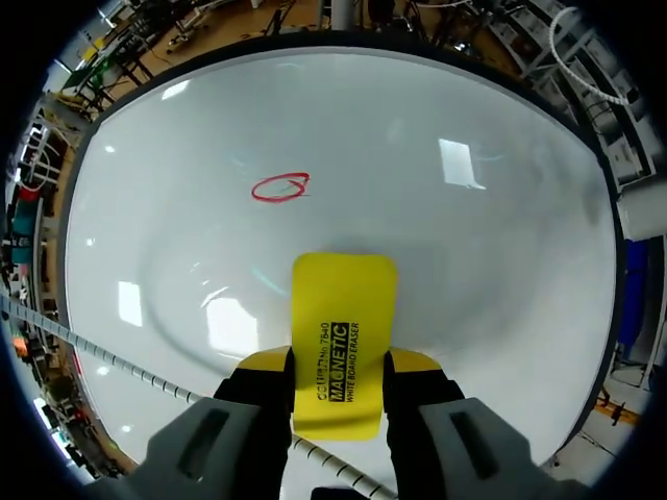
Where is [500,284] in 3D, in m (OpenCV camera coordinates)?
(0.115, 0.021, 0.125)

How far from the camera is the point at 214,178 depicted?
0.130 m

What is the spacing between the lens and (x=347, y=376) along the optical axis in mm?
90

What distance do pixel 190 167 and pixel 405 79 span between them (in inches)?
7.40

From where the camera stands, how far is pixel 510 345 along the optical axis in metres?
0.122

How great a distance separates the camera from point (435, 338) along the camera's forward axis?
12.3 centimetres

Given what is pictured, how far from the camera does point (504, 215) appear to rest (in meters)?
0.127

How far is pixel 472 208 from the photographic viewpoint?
0.419 ft

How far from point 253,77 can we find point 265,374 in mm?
217

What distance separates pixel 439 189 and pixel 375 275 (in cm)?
7.9

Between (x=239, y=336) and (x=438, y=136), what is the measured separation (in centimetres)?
19.4

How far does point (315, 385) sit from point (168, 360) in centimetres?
13.3

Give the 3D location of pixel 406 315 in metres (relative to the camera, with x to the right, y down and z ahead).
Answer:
(0.041, 0.036, 0.124)

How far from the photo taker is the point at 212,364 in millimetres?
122

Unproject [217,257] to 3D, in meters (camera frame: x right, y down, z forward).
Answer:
(-0.078, 0.002, 0.127)

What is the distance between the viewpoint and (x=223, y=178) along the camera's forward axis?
13.0 cm

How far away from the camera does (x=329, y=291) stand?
0.094 m

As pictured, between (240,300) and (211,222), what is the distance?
0.056 meters
